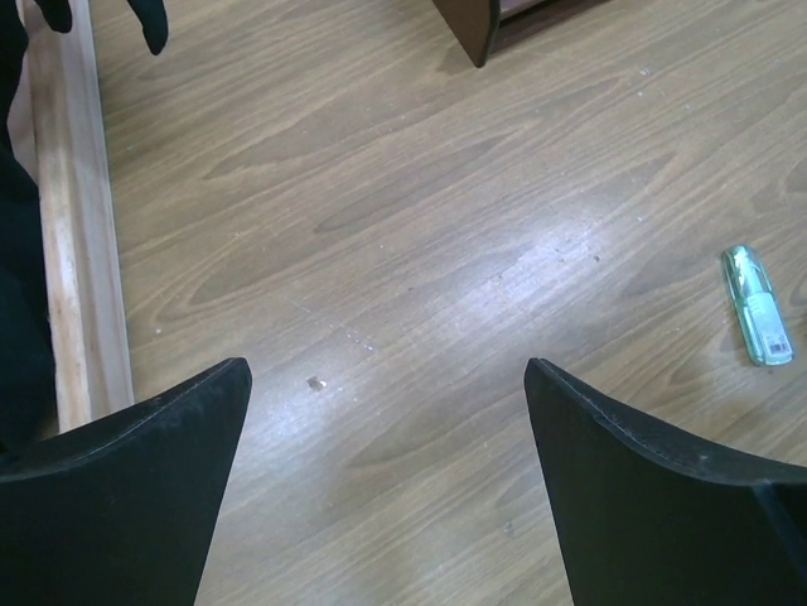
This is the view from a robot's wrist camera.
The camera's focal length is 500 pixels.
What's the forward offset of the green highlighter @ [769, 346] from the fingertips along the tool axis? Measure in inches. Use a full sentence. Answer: In the gripper's forward direction, the gap from the tips to the green highlighter measures 4.3 inches.
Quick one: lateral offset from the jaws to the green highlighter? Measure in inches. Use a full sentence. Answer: For the fingers to line up with the green highlighter, the hand should shift 9.8 inches right.
